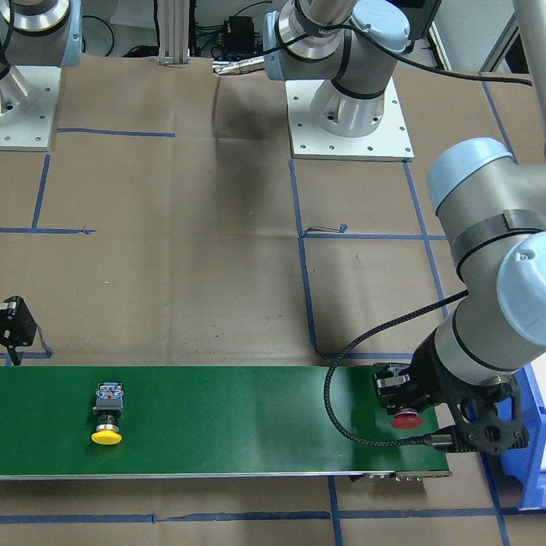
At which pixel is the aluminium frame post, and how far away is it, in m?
(174, 16), 1.089 m
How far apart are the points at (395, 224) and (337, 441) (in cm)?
46.4
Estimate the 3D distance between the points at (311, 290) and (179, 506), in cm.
41.8
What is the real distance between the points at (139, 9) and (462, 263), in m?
2.271
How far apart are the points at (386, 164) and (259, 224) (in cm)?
31.4
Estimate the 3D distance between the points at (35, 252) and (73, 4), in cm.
43.6
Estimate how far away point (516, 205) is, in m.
0.440
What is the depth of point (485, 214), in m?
0.442
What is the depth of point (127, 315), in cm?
88.5
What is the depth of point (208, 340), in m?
0.874
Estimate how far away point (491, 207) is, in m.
0.442
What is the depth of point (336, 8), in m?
0.777
